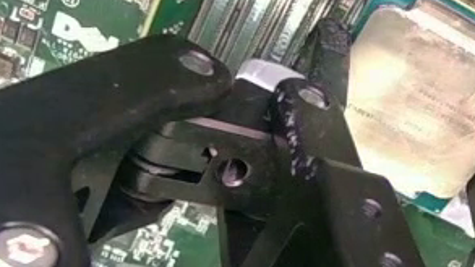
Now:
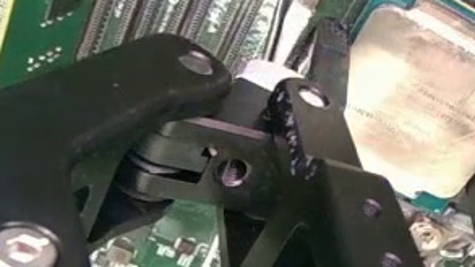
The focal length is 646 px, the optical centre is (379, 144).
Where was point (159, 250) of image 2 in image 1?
hidden
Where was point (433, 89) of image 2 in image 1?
moved
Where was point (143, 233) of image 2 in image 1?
hidden
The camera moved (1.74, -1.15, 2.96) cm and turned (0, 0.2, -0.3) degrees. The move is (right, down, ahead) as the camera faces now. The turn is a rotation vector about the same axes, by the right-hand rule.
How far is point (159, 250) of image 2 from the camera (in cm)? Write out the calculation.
In image 1: hidden, so can't triangulate
Depth by eye ≈ 19.1 cm
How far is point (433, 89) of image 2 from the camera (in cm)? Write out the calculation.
In image 1: it moved, so can't triangulate
Depth by eye ≈ 14.4 cm
